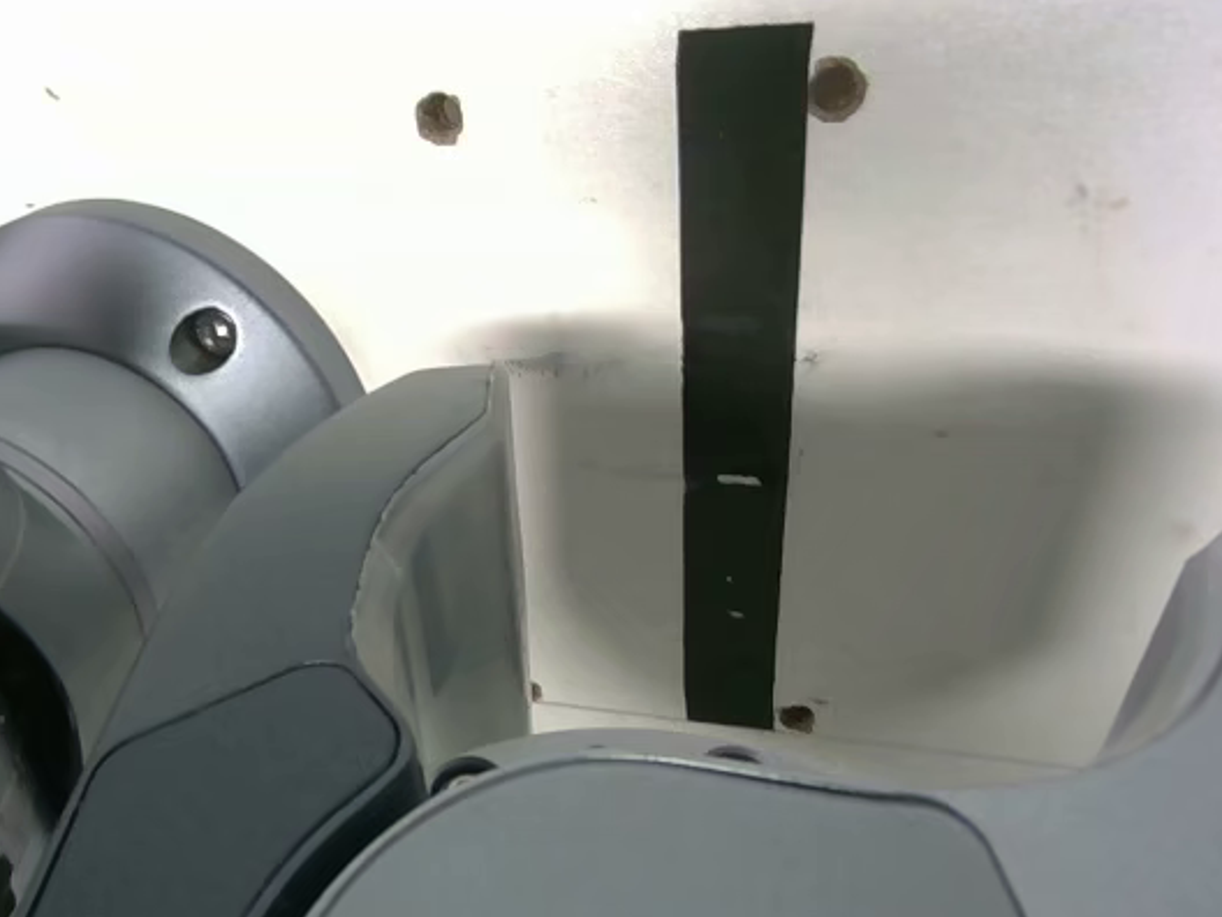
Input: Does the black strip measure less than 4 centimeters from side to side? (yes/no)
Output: Yes.
